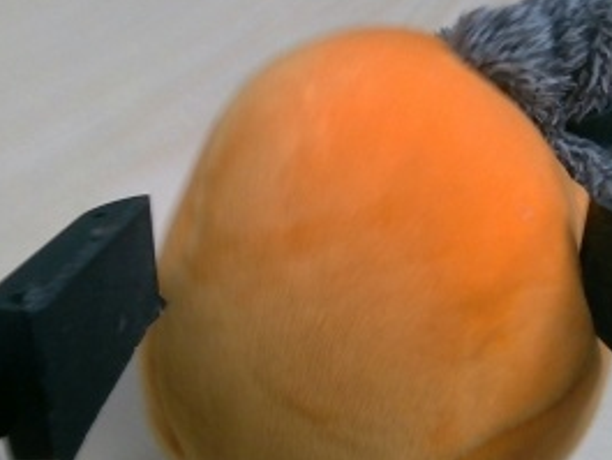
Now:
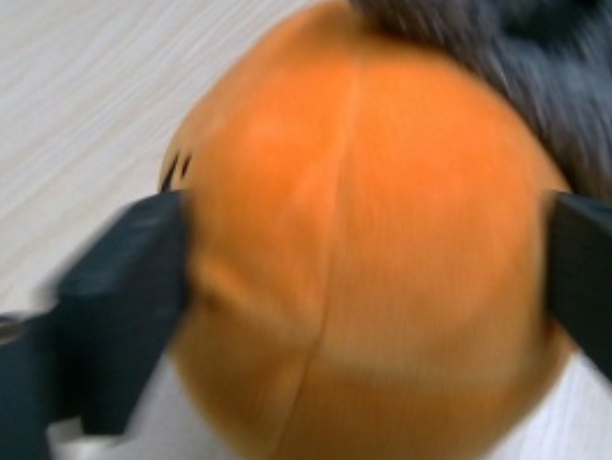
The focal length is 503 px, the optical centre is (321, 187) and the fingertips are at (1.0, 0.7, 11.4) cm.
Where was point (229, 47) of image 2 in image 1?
[316, 18]
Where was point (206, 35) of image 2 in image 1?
[293, 2]
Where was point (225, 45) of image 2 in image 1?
[311, 15]
